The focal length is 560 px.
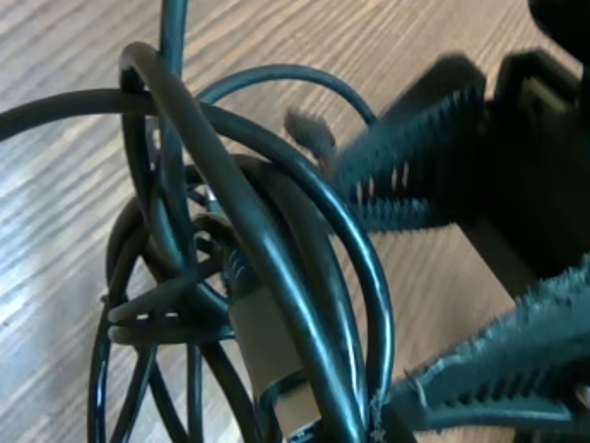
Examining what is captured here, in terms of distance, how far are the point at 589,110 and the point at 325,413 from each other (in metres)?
0.12

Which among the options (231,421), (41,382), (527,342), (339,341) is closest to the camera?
(339,341)

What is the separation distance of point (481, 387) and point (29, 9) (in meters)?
0.29

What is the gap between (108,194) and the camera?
302mm

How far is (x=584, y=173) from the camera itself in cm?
13.9

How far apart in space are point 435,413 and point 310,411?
5.3cm

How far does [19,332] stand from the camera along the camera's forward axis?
10.54 inches

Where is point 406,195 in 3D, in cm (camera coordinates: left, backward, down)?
(-3.6, -17.7, -0.8)

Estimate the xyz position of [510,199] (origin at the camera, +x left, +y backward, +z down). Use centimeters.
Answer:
(-7.0, -17.4, -0.7)

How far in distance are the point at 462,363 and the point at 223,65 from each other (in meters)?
0.28

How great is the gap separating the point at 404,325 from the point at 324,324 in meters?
0.31

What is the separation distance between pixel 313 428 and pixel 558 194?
108 mm

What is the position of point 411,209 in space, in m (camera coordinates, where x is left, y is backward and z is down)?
(-0.039, -0.181, -0.004)

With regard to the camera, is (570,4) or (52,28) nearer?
(570,4)

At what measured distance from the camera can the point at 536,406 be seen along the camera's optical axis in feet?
0.44

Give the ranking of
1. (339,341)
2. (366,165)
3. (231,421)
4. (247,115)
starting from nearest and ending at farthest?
1. (339,341)
2. (366,165)
3. (231,421)
4. (247,115)

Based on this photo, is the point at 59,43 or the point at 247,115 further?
the point at 247,115

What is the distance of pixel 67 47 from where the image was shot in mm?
311

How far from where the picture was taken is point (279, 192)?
0.10 meters

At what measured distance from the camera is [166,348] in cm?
29.7

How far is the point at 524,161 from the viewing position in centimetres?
16.3

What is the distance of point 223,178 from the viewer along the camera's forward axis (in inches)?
3.39

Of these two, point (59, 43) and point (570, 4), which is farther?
point (59, 43)
